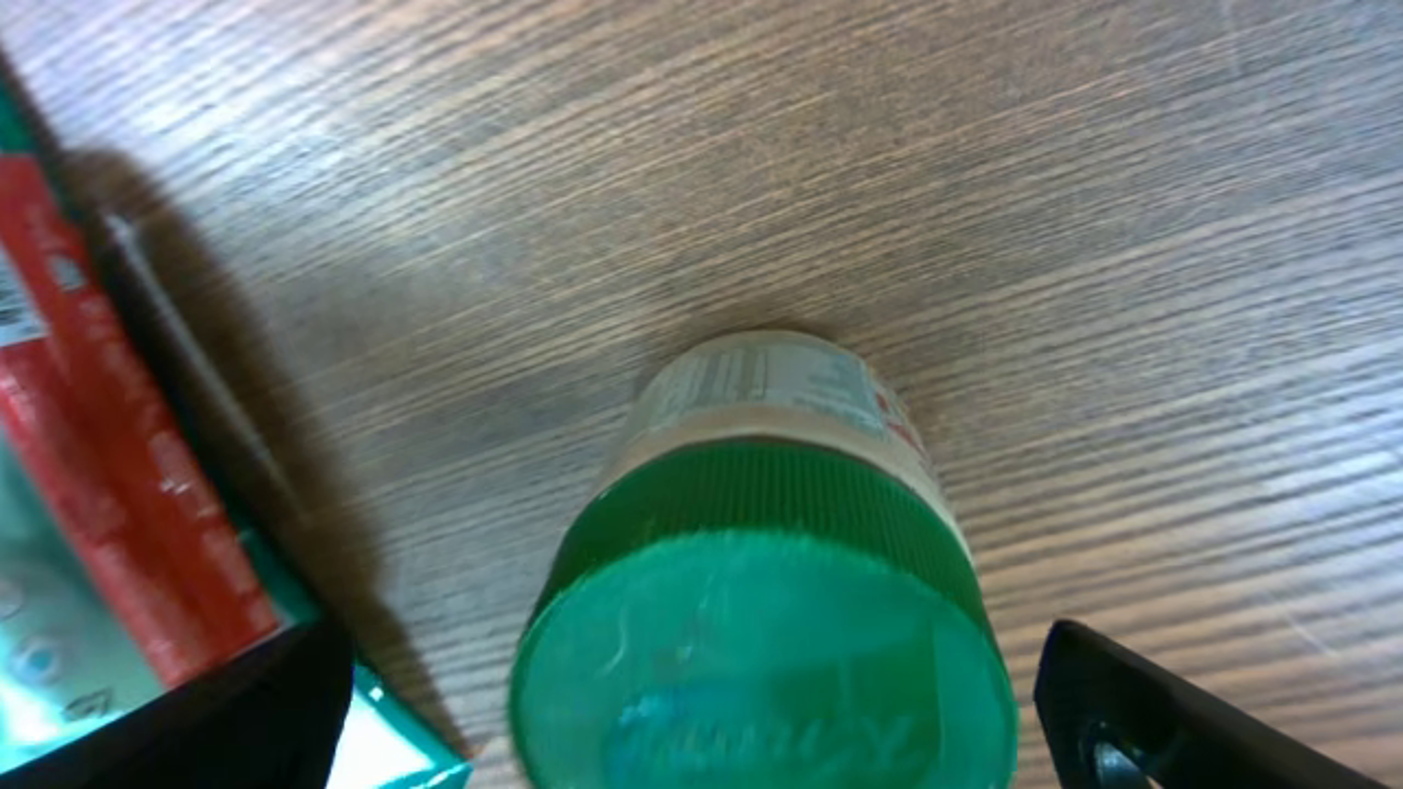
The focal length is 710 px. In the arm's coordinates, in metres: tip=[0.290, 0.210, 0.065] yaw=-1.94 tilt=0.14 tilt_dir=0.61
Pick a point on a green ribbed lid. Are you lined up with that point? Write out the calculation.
Green ribbed lid: at (757, 654)
Where the gripper would land: (693, 654)
Gap right in the picture ≈ 0.009 m
Gap up in the picture ≈ 0.008 m
Picture right, in the arm's axes = (cos(yaw), sin(yaw)) = (cos(-1.94), sin(-1.94)) = (-0.361, -0.933)
Picture up, in the arm's axes = (-sin(yaw), cos(yaw)) = (0.933, -0.361)
Move = gap right × picture right + gap up × picture up = 0.009 × (-0.361, -0.933) + 0.008 × (0.933, -0.361) = (0.004, -0.011) m
Goal = tip + move = (0.290, 0.210) + (0.004, -0.011) = (0.294, 0.199) m
Length of the move = √(0.004² + (-0.011)²) = 0.012 m
Lined up (within 0.02 m)? 0.012 < 0.02, so yes
